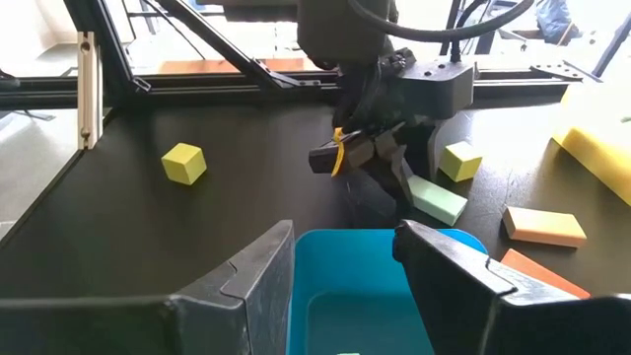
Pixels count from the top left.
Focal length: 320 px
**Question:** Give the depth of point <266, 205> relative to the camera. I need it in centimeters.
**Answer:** 32.4 centimeters

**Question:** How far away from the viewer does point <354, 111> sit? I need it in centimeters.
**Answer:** 27.7 centimeters

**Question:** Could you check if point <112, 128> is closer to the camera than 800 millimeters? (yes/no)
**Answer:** yes

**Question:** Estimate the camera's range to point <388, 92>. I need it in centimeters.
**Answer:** 26.5 centimeters

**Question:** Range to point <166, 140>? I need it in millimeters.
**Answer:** 407 millimeters

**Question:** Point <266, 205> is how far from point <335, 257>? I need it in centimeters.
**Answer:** 11.7 centimeters

